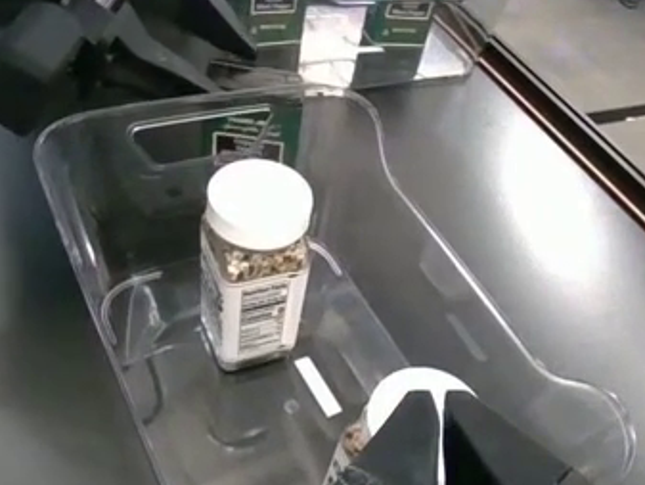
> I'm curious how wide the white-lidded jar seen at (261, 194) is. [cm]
Around 5.0 cm
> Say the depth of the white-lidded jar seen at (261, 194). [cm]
Around 27.2 cm
